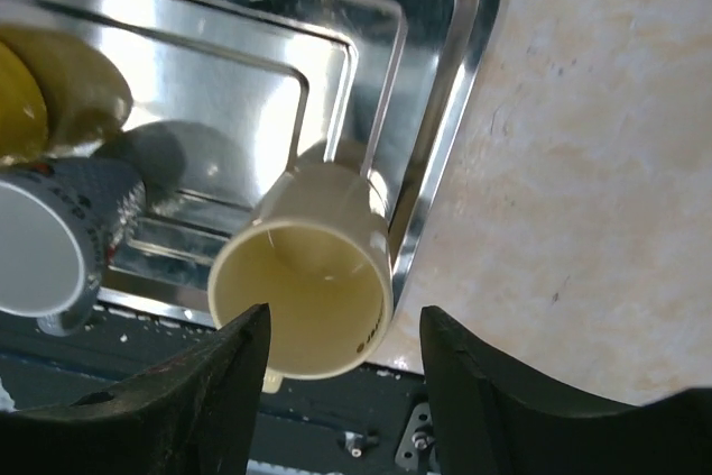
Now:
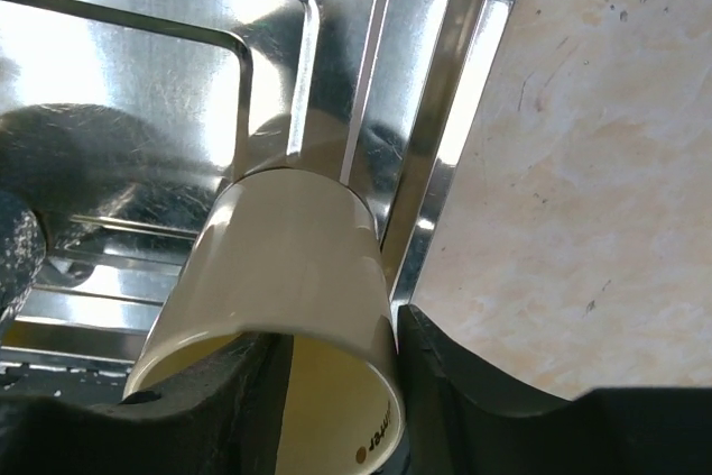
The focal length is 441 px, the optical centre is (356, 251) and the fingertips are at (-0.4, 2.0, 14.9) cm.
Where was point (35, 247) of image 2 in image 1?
[138, 210]
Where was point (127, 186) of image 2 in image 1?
[211, 171]
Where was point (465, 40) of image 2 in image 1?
[451, 81]
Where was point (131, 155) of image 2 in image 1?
[218, 150]
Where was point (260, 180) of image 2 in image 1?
[305, 170]
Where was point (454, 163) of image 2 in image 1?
[442, 167]
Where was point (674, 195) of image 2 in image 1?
[613, 206]
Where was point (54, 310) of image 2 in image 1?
[137, 262]
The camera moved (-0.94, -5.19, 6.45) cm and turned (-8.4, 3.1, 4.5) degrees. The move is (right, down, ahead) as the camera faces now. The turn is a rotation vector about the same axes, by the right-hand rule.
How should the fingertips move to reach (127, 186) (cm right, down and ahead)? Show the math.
In image 1: (211, 171)
Lens distortion: small
Without the rotation = (211, 171) rotated by (8.4, -3.1, -4.5) degrees = (169, 113)
Parallax in y = 113 - 186 = -73 px
Pixels from centre = 113 - 251 = -138 px
Depth = (focal length · move down - pixels from centre · move ahead) / parallax = (441 · (-5.19) - (-138) · 6.45) / (-73) = (-2288.79 - (-890.1)) / (-73) = -1398.69 / (-73) = 19.2 cm
Right of the camera = (x - centre x) · depth / focal length = (127 - 356) · 19.2 / 441 = -10.0 cm
Down from the camera = (y - centre y) · depth / focal length = (186 - 251) · 19.2 / 441 = -2.8 cm
From the fingertips = (right, down, depth) - fingertips = (-10.0, -2.8, 19.2) - (-0.4, 2.0, 14.9) = (-9.6, -4.8, 4.3) cm
Would closing now pinch that exact spot? no
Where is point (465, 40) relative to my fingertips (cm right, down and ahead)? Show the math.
In image 1: (451, 81)
Lens distortion: small
Without the rotation = (451, 81) rotated by (8.4, -3.1, -4.5) degrees = (415, -3)
Parallax in x = 415 - 465 = -50 px
Pixels from centre = 415 - 356 = 59 px
Depth = (focal length · move right - pixels from centre · move ahead) / parallax = (441 · (-0.94) - 59 · 6.45) / (-50) = (-414.54 - 380.55) / (-50) = -795.09 / (-50) = 15.9 cm
Right of the camera = (x - centre x) · depth / focal length = (465 - 356) · 15.9 / 441 = 3.9 cm
Down from the camera = (y - centre y) · depth / focal length = (40 - 251) · 15.9 / 441 = -7.6 cm
From the fingertips = (right, down, depth) - fingertips = (3.9, -7.6, 15.9) - (-0.4, 2.0, 14.9) = (4.3, -9.6, 1.0) cm
Would closing now pinch that exact spot? no
